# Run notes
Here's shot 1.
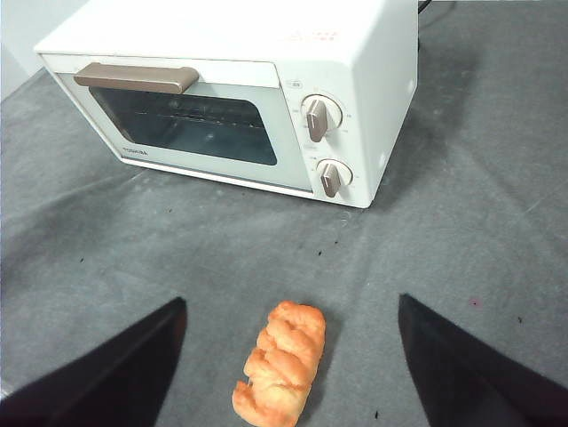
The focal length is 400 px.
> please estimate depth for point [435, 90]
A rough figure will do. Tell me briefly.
It's 538 mm away.
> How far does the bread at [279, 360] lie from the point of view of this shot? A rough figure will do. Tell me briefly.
About 333 mm.
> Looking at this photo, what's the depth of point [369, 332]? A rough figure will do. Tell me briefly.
Roughly 365 mm from the viewpoint.
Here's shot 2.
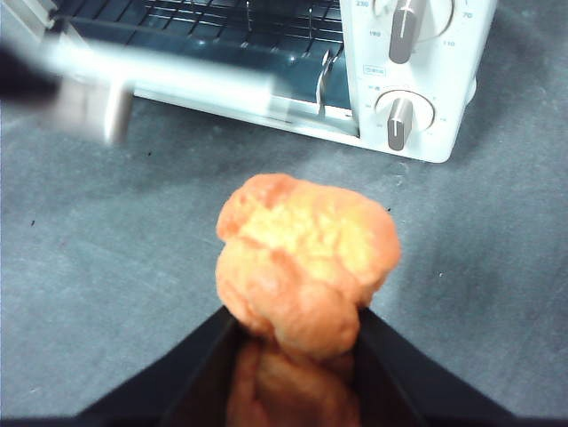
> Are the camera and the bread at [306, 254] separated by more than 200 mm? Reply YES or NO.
NO.
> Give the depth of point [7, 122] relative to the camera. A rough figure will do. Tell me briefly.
I'd estimate 438 mm.
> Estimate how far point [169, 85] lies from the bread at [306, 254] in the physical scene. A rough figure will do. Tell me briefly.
Best guess: 306 mm.
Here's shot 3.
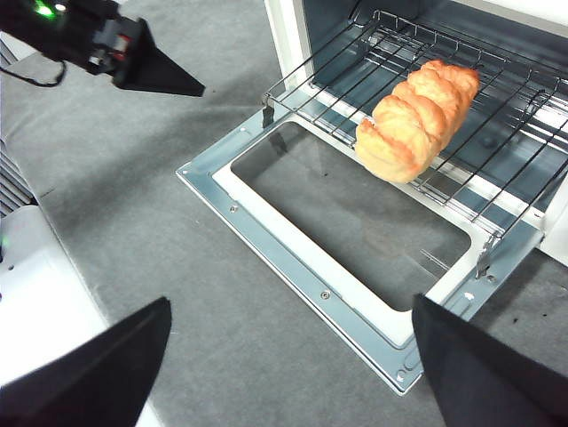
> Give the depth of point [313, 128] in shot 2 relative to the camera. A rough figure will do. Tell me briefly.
Close to 309 mm.
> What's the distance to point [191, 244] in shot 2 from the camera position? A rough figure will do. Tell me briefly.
Looks like 328 mm.
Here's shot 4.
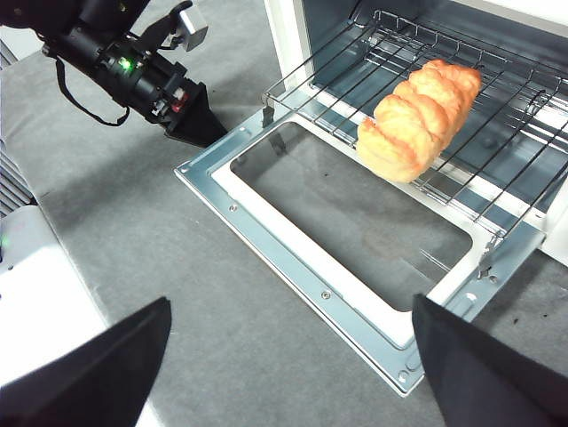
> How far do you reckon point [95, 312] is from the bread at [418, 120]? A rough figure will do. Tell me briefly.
330 mm or so.
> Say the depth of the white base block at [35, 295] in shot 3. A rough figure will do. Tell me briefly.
Estimated at 403 mm.
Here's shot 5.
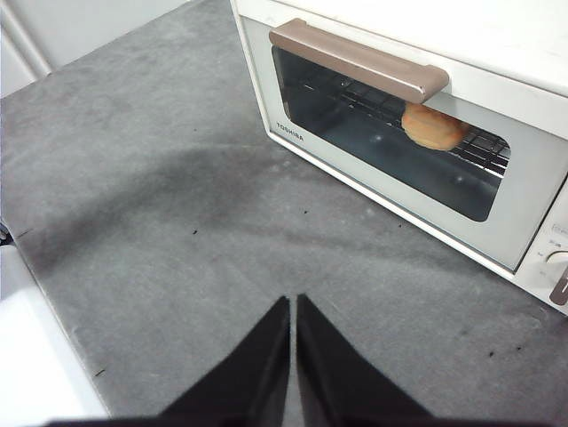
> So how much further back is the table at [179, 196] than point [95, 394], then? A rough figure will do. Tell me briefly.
Something like 131 mm.
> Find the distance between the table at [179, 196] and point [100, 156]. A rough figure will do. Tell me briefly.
Approximately 155 mm.
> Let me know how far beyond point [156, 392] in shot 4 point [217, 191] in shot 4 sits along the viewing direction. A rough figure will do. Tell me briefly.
54 mm more distance.
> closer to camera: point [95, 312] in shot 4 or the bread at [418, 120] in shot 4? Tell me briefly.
The bread at [418, 120] in shot 4 is the nearer one.
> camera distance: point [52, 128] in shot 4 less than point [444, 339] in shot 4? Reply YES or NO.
NO.
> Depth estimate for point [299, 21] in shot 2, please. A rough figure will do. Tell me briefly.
Roughly 376 mm from the viewpoint.
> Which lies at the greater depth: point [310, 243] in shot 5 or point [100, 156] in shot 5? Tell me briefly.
Probably point [100, 156] in shot 5.
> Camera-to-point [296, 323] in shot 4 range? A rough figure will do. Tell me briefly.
Somewhere near 338 mm.
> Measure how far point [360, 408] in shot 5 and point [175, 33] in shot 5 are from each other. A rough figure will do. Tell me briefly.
Roughly 779 mm in a straight line.
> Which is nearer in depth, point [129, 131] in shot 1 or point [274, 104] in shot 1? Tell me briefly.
That would be point [274, 104] in shot 1.
